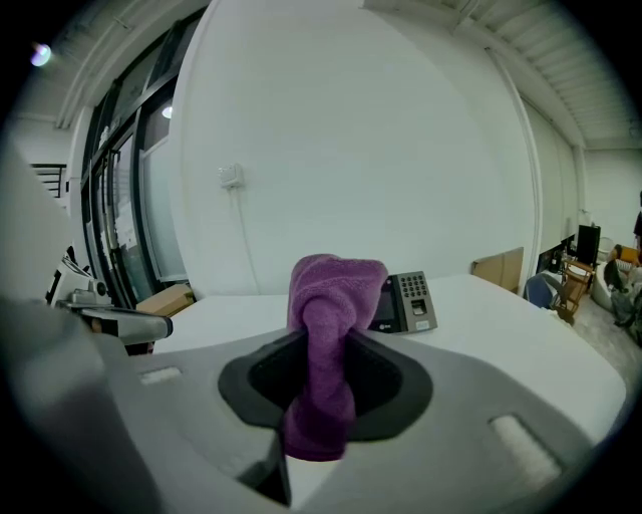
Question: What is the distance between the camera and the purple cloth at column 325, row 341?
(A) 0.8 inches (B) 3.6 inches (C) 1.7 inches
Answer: B

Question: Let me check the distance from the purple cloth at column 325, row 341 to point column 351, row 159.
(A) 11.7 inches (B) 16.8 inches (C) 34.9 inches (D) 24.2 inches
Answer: D

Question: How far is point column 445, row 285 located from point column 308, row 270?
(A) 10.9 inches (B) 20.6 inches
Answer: B

